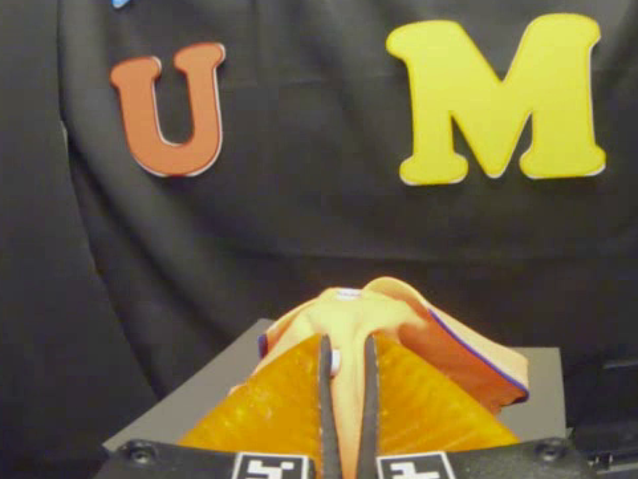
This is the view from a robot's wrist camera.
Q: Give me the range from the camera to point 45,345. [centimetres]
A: 82.9 cm
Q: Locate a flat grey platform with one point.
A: 548,389
